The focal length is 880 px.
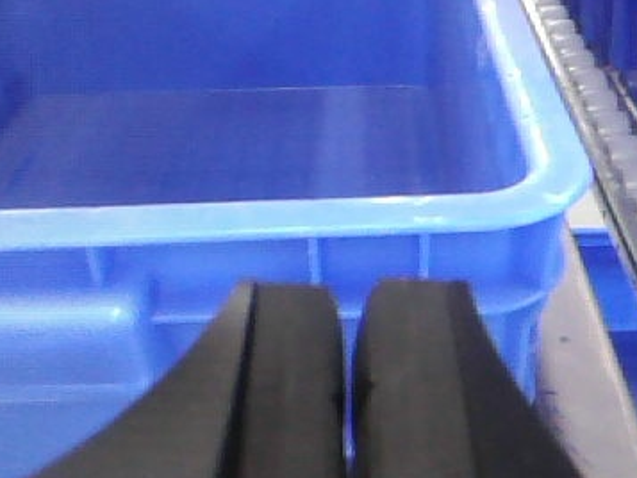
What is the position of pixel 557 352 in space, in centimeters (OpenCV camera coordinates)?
(9.9, 4.6, 37.3)

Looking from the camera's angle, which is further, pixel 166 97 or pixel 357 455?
pixel 166 97

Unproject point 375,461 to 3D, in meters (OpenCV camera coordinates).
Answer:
(0.005, 0.021, 0.086)

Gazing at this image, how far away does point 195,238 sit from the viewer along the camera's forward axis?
7.72 inches

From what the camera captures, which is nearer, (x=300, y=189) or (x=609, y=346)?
(x=609, y=346)

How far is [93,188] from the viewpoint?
1.691 feet

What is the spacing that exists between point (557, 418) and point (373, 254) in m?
0.17

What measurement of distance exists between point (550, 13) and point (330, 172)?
13.54 inches

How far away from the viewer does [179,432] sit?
0.275 feet

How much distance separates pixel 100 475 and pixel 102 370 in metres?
0.14

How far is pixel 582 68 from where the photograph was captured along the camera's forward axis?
2.155 feet

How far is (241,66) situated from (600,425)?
358 mm

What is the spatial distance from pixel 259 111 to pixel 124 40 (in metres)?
0.11

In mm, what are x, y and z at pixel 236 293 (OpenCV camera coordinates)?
(-11, 7, 119)

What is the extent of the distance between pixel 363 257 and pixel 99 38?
44.2 cm

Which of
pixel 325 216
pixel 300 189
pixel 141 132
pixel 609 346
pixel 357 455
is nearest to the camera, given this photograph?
pixel 357 455

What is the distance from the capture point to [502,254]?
0.20 meters

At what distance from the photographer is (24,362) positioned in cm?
21.3

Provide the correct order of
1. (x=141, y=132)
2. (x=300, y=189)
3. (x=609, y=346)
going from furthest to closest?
1. (x=141, y=132)
2. (x=300, y=189)
3. (x=609, y=346)

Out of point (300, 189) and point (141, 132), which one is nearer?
point (300, 189)

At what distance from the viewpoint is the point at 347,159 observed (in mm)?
527

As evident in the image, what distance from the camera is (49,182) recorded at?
52.3 centimetres

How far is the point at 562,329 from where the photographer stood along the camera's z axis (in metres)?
0.39
